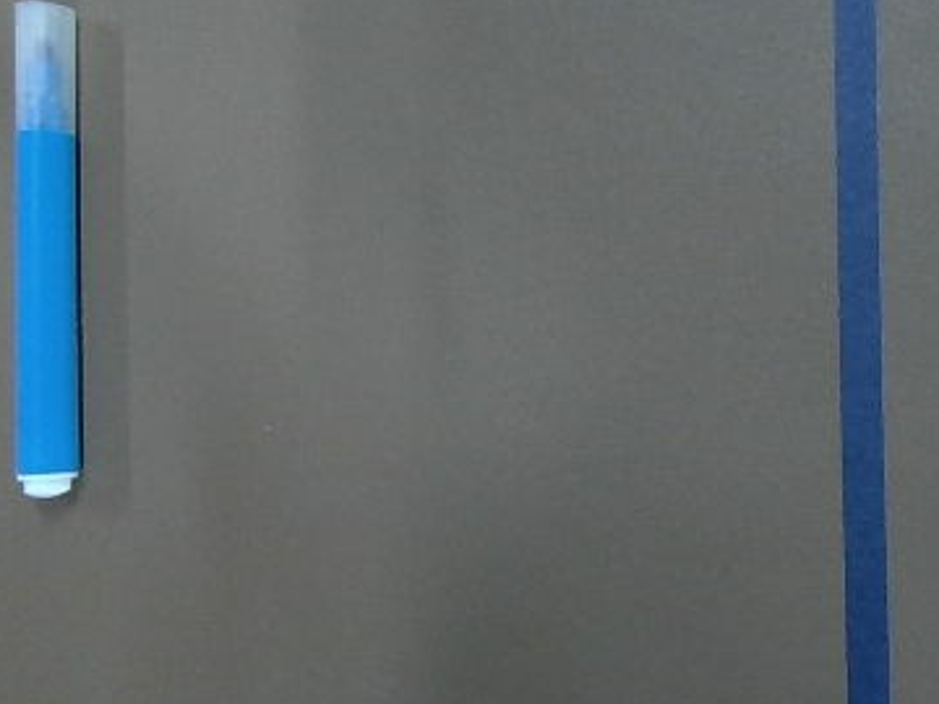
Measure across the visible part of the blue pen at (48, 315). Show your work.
Real size ≈ 13.4 cm
Endpoints: (48, 3), (48, 496)
Size in the image = 496 - 3 = 493 px
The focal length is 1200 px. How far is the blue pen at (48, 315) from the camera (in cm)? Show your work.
Depth = focal length · real size / size in the image = 1200 · 13.4 / 493 = 32.6 cm
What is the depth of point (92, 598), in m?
0.328
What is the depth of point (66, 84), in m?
0.331
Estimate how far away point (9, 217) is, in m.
0.339
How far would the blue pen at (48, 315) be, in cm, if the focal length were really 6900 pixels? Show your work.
Depth = focal length · real size / size in the image = 6900 · 13.4 / 493 = 187.5 cm
